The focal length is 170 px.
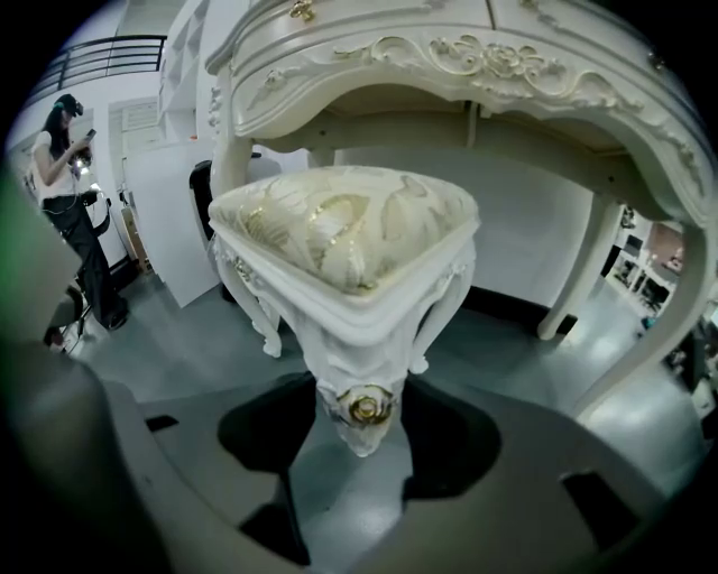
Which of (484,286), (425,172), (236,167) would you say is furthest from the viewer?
(484,286)

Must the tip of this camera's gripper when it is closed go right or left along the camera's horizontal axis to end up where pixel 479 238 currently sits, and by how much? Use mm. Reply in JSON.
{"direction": "right", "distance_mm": 420}

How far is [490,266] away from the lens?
52.3 centimetres

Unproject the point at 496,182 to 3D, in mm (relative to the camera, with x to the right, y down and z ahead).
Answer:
(412, -323, 373)

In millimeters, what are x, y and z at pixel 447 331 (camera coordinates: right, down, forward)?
(295, 140, 521)

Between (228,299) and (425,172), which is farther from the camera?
(228,299)

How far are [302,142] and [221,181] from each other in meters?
0.279

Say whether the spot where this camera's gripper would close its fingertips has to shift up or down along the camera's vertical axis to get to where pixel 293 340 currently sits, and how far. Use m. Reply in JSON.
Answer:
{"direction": "down", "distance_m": 0.106}

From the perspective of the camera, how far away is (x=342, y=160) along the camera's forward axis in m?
0.532

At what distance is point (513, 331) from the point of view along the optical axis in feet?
1.607

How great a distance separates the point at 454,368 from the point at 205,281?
1.172 meters

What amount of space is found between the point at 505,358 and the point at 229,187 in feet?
2.855

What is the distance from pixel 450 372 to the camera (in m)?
0.405

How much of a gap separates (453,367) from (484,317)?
0.277m

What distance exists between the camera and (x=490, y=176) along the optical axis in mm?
372

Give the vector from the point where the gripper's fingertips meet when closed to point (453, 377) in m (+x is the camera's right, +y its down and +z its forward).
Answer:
(0.263, 0.184, 0.286)

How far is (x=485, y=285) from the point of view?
1.858 ft

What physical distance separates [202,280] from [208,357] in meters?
0.519

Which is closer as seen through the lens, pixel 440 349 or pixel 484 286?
pixel 440 349

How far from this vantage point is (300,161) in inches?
21.95

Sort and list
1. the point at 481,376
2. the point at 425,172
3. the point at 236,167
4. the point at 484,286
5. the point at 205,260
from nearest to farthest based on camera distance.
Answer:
1. the point at 236,167
2. the point at 481,376
3. the point at 425,172
4. the point at 484,286
5. the point at 205,260

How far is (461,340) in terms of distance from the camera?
1.600ft

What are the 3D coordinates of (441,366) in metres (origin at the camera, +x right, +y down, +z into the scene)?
(0.231, 0.215, 0.423)

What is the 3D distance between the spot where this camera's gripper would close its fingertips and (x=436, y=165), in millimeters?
596

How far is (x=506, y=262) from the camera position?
48.8cm

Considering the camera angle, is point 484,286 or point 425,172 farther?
point 484,286

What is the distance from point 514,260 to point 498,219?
0.164 metres
